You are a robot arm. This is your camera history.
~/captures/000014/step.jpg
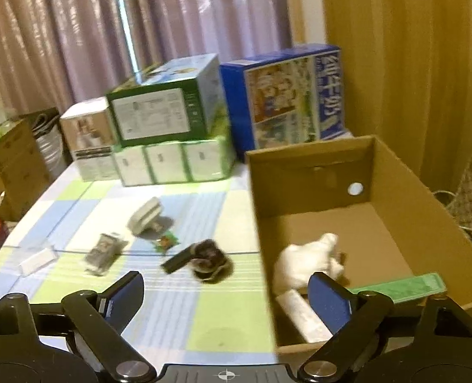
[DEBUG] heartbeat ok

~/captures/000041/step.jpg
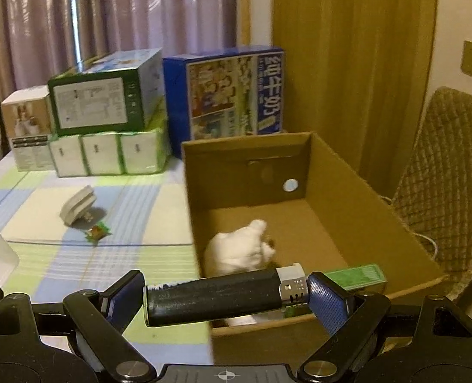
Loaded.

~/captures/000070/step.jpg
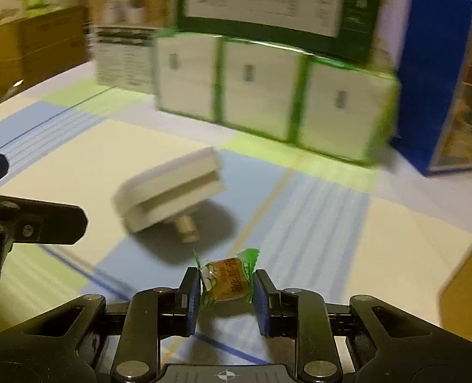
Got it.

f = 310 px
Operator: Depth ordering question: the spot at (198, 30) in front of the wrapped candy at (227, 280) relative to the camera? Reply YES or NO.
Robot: NO
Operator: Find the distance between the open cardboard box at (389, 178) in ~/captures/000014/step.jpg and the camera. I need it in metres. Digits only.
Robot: 0.444
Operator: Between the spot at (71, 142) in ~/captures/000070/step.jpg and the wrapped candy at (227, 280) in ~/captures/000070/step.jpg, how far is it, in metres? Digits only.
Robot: 0.248
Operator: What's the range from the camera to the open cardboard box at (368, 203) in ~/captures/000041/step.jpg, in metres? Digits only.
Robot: 0.367
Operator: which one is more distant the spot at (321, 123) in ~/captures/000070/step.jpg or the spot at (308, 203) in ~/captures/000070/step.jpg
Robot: spot at (321, 123) in ~/captures/000070/step.jpg
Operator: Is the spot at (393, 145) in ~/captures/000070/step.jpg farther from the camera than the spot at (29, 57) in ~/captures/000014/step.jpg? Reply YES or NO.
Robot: NO
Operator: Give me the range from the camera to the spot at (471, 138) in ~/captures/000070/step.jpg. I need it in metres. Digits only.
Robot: 0.279
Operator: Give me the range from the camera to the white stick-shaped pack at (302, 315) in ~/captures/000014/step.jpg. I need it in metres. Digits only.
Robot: 0.327
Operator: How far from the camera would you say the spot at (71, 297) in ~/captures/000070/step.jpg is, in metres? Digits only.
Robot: 0.165
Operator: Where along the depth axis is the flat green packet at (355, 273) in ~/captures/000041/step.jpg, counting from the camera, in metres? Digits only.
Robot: 0.340
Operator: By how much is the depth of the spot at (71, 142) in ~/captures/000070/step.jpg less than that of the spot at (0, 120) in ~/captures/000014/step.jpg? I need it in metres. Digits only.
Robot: 0.966
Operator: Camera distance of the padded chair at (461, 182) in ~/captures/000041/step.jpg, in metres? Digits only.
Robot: 0.642
